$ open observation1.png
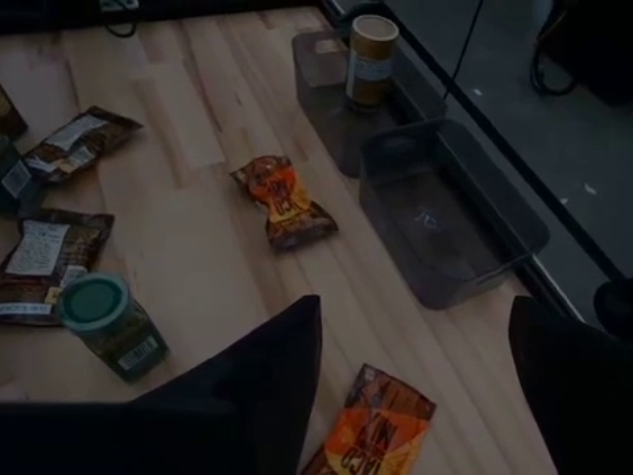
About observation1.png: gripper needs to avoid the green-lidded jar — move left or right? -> right
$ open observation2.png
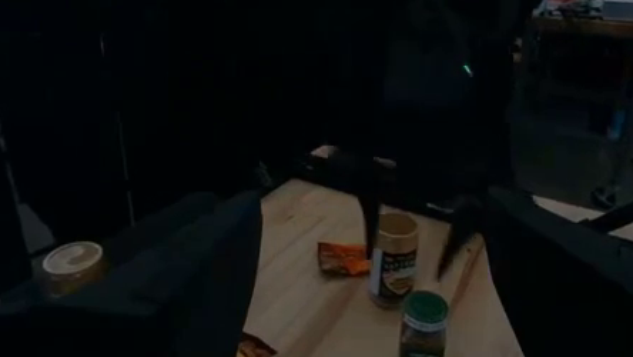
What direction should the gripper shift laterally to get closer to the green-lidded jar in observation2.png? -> right
